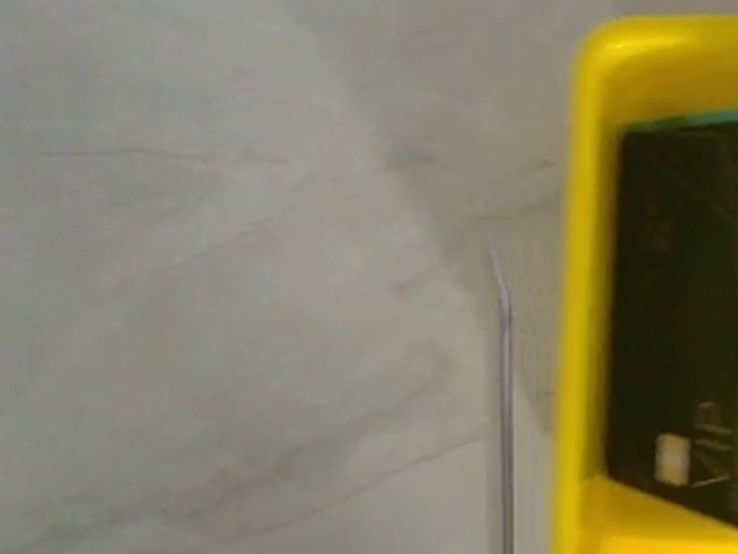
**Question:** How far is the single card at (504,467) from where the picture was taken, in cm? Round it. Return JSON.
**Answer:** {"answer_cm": 25}

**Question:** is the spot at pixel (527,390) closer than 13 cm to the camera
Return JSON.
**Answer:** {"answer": false}

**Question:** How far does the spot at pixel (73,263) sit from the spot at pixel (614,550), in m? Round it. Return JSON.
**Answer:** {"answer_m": 0.16}

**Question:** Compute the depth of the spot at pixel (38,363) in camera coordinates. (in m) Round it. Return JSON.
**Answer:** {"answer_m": 0.28}

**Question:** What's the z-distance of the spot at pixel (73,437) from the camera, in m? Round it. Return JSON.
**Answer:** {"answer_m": 0.28}

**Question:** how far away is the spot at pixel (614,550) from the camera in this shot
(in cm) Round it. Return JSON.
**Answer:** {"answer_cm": 22}

